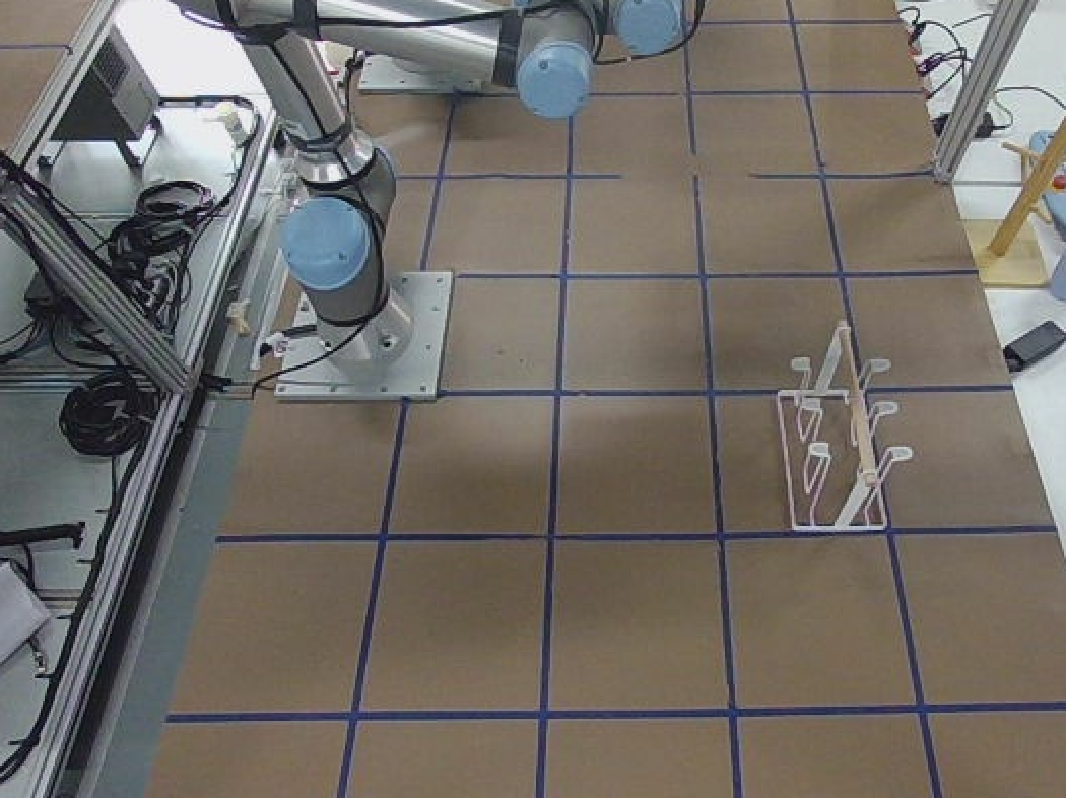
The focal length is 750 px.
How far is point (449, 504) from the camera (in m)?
1.089
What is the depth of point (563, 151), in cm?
145.0
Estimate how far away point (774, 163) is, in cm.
143.9
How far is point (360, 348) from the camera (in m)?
1.160
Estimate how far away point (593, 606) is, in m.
1.011
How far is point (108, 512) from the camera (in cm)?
177.8
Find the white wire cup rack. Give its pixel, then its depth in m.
(835, 468), 1.110 m
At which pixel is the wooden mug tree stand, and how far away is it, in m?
(1012, 256), 1.394 m
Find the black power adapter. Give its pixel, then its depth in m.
(1050, 336), 1.298 m
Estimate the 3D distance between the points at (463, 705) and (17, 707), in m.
1.261
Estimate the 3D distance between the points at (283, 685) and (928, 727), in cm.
81.9
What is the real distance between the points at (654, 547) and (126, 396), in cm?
160.6
